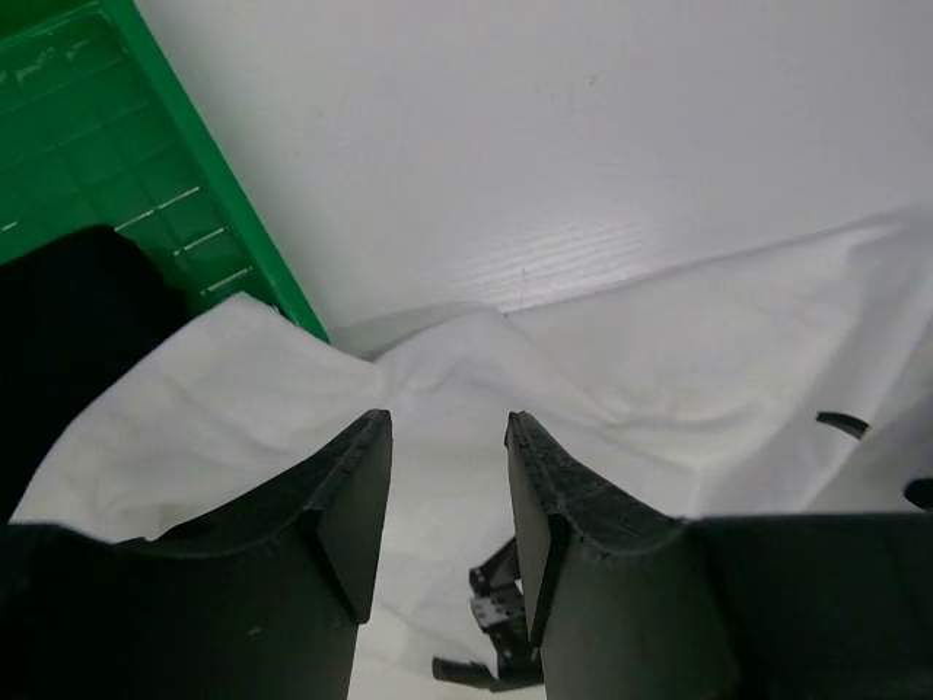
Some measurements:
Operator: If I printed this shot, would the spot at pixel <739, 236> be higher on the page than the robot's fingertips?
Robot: Yes
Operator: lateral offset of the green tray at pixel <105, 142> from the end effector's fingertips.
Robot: Left: 186 millimeters
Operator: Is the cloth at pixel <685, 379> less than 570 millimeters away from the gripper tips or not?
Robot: Yes
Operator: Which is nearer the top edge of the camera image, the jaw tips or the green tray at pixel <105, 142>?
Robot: The green tray at pixel <105, 142>
